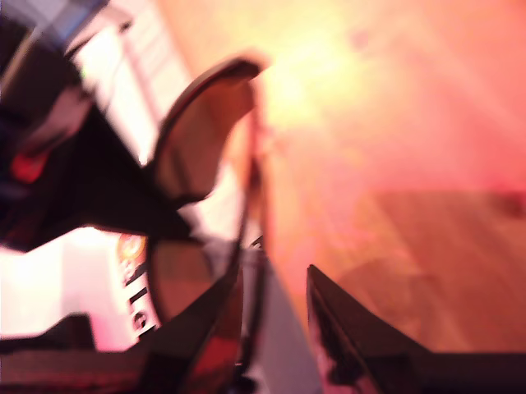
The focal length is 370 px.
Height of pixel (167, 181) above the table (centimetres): 12.3
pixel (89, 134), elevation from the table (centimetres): 16.2
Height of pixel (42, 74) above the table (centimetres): 20.7
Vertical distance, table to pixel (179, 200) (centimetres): 11.3
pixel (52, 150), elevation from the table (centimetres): 18.2
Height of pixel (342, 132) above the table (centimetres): 0.0
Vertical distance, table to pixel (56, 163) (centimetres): 18.0
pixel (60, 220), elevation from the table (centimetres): 17.0
